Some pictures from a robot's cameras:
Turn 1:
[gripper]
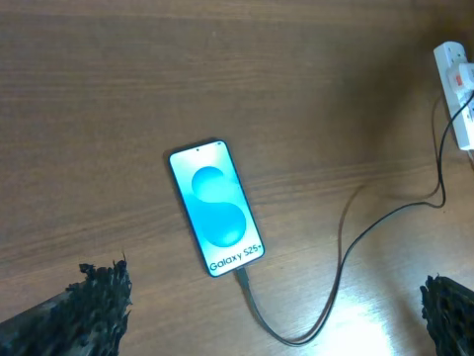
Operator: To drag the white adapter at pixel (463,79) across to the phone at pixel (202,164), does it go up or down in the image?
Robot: down
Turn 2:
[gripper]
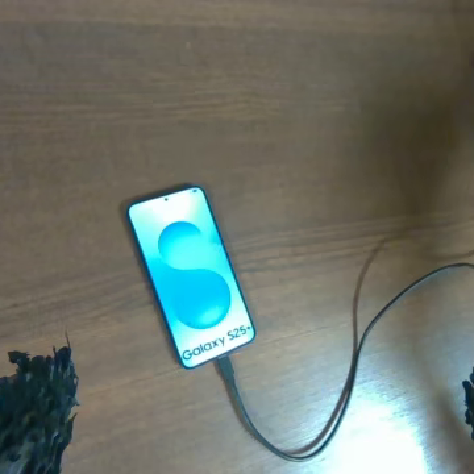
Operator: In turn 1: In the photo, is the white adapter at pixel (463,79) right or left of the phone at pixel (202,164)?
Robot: right
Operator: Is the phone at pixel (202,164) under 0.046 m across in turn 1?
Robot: no
